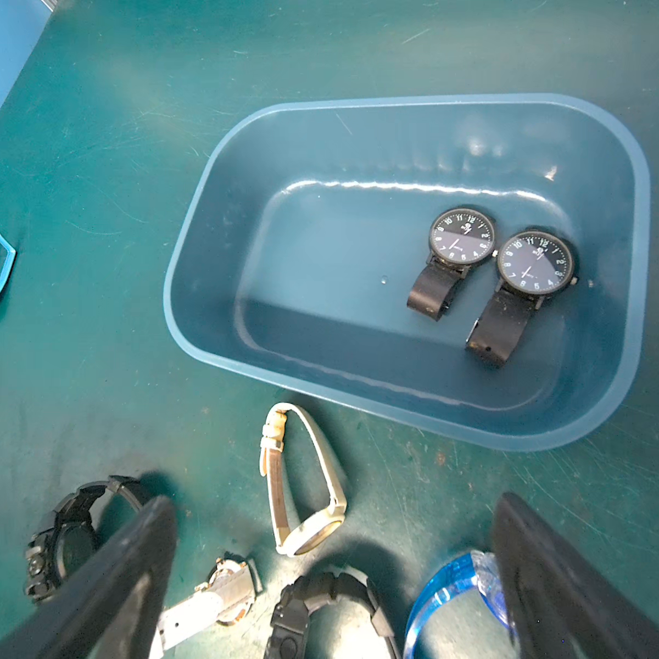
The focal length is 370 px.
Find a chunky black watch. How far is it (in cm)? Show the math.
Pixel: (462, 239)
Endpoints: (435, 320), (472, 209)
Apparent size = sqrt((472 - 435)^2 + (320 - 209)^2) = 117 px
Real size: about 7.5 cm
Distance = focal length * real size / apparent size = 370 * 7.5 / 117 = 23.7 cm
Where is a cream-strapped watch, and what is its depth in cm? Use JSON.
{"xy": [297, 541], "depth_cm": 19.6}
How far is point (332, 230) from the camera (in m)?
0.280
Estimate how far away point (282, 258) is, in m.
0.286
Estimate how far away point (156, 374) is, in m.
0.298
